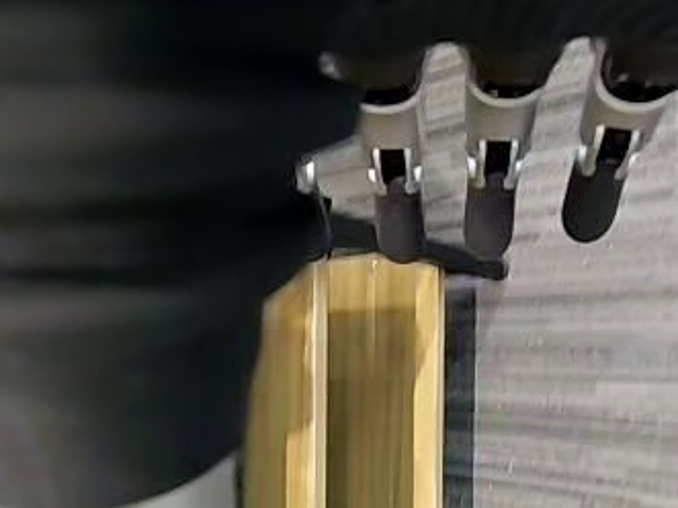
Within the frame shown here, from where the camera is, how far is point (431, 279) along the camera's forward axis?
0.661m

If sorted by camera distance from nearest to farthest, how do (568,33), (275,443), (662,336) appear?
(568,33) → (275,443) → (662,336)

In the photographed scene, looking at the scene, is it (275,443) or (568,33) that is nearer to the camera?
(568,33)

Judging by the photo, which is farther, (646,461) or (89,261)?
(646,461)

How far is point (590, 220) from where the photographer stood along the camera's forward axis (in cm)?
18.3

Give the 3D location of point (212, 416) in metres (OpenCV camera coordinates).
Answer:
(-0.012, 0.016, 0.061)

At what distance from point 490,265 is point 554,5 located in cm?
64.2

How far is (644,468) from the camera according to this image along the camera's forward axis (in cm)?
58.8

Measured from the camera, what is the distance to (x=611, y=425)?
61.4cm

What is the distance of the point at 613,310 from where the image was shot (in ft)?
2.083

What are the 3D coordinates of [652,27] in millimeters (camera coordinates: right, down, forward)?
(37, -26, 80)

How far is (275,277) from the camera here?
0.063 meters

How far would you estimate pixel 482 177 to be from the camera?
16.8 centimetres

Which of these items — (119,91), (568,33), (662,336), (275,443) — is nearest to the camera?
(119,91)

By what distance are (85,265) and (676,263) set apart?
64.9cm

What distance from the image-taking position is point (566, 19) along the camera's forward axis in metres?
0.077

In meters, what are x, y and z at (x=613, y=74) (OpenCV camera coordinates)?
(0.045, -0.029, 0.112)

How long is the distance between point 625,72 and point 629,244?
582 mm

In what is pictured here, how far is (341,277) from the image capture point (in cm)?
73.0

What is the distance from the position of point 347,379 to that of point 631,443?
300mm

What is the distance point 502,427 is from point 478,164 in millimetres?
583

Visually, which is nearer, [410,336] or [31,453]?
[31,453]
